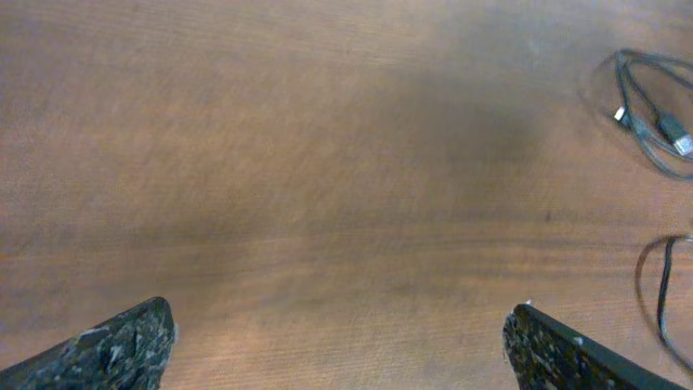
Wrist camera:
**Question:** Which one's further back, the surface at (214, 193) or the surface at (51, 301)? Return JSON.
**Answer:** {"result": "surface at (214, 193)"}

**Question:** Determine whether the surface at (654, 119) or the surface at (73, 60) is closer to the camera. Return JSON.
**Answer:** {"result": "surface at (73, 60)"}

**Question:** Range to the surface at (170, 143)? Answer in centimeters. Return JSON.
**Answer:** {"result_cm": 19.9}

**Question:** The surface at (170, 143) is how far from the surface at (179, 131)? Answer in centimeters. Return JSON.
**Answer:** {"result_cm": 0.9}

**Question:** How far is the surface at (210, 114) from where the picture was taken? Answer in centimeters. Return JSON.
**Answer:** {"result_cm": 21.5}

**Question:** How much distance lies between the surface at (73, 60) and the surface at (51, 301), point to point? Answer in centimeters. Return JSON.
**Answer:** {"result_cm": 14.2}

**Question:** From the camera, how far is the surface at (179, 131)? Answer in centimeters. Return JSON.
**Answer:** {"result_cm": 20.3}

